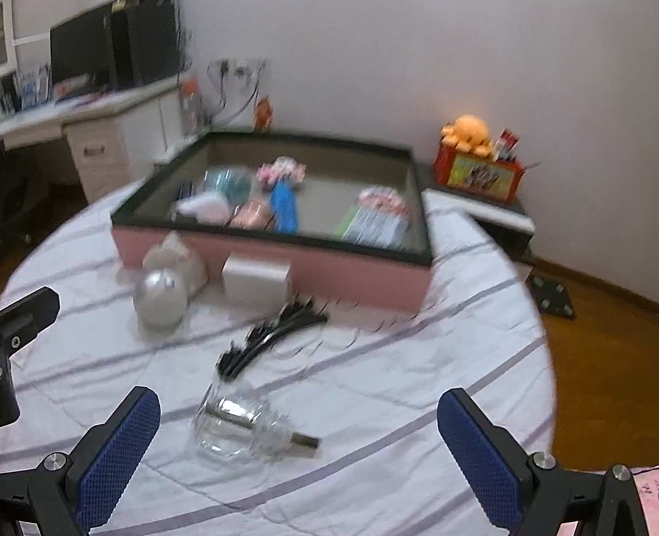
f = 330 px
**Question:** Between the point at column 233, row 99 and the silver ball at column 161, row 297, which is further from where the shot was taken?
**Answer:** The point at column 233, row 99 is the more distant one.

**Question:** Could you figure out which of the orange plush at column 467, row 133 and the round table at column 384, row 413 is farther away?
**Answer:** The farther one is the orange plush.

**Question:** For this image, determine the depth of the pink box at column 281, row 257.
**Answer:** I'd estimate 24.6 centimeters.

**Question:** Which is farther away in this picture, the white block at column 255, row 276 or the point at column 124, row 522?
**Answer:** I'd go with the white block at column 255, row 276.

**Question:** Determine whether the point at column 514, row 161 or the black hair clip at column 268, row 338 is closer to the camera.
**Answer:** The nearer one is the black hair clip at column 268, row 338.

**Question:** Give the depth of the white ornament at column 176, row 257 relative to the camera.
**Answer:** Somewhere near 23.3 centimeters.

